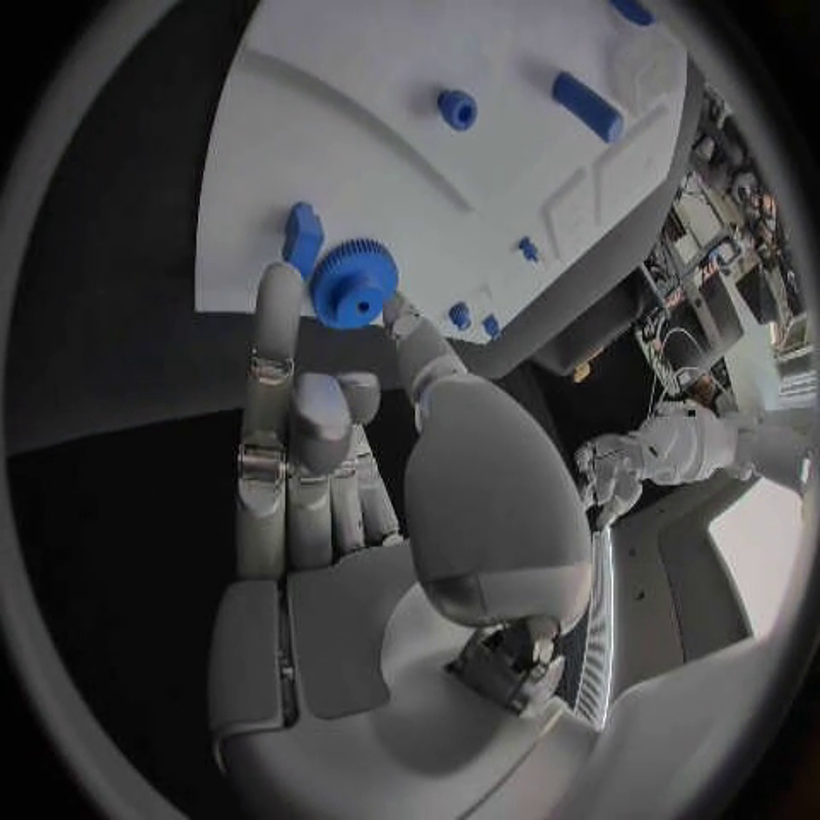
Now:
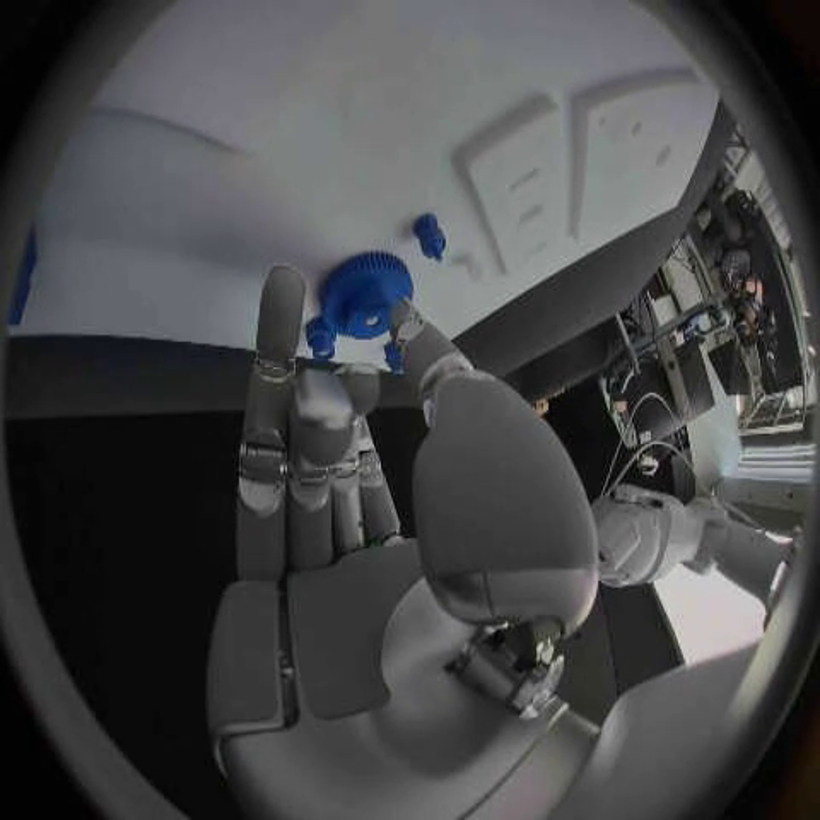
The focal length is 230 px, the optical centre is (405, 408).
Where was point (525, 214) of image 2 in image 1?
[568, 230]
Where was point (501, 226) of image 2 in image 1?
[556, 240]
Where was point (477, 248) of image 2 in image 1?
[542, 253]
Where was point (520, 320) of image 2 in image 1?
[562, 292]
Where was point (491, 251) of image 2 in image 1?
[548, 253]
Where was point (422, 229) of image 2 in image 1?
[522, 251]
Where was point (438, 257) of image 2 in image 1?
[531, 265]
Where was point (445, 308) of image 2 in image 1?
[520, 293]
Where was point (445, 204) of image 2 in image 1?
[530, 235]
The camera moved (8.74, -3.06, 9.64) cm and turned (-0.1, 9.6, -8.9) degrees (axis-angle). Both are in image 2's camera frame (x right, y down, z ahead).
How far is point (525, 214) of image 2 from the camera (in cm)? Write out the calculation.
Same point in image 1: (568, 230)
Lens distortion: too large to triangulate
Depth ≈ 11.0 cm
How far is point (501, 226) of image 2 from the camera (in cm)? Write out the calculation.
Same point in image 1: (556, 240)
Lens distortion: too large to triangulate
Depth ≈ 11.6 cm
